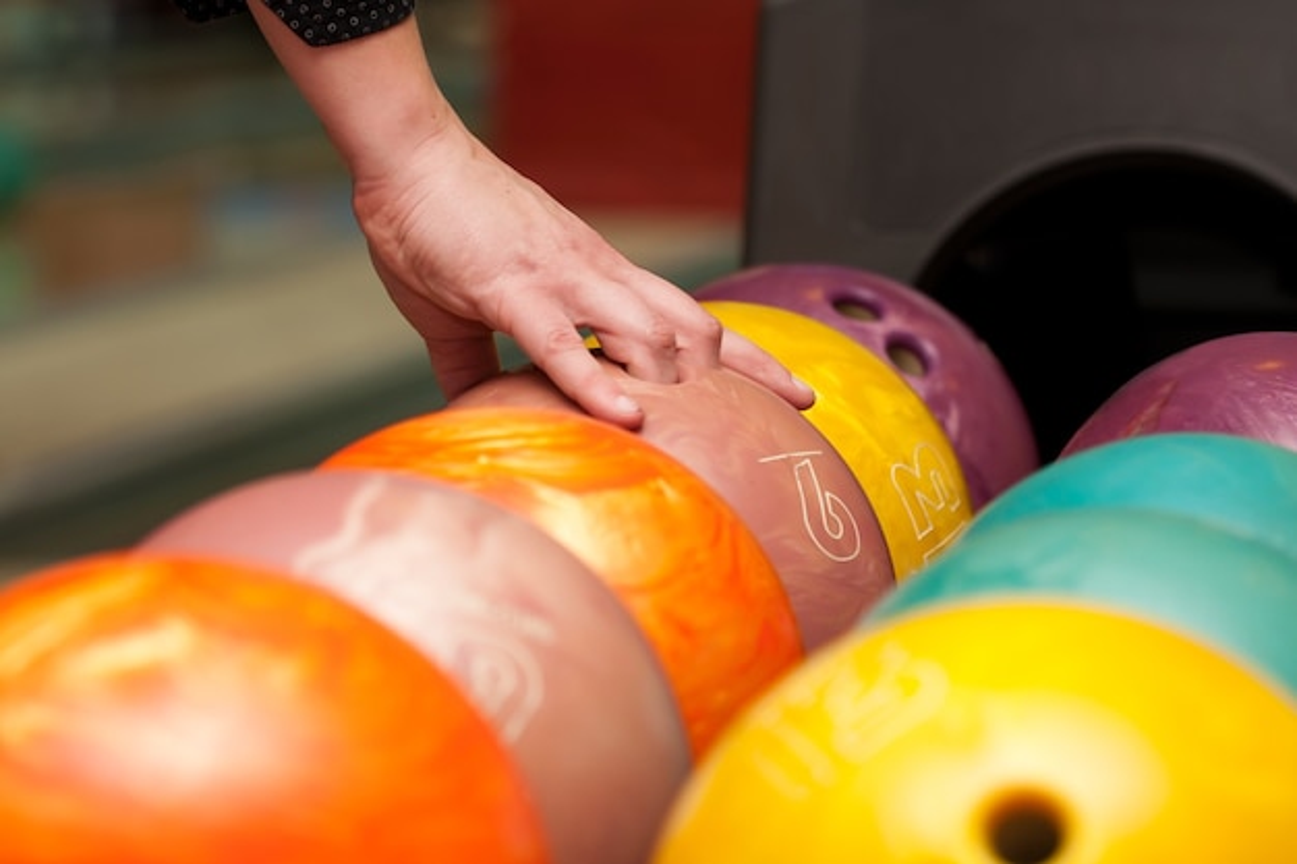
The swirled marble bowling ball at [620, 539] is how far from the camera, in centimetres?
125.0 centimetres
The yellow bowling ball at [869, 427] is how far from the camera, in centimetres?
150.6 centimetres
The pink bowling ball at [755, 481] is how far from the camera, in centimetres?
134.6 centimetres
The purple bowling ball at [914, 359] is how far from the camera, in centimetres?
168.8 centimetres
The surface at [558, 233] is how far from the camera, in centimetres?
141.9 centimetres
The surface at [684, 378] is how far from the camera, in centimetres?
140.0 centimetres
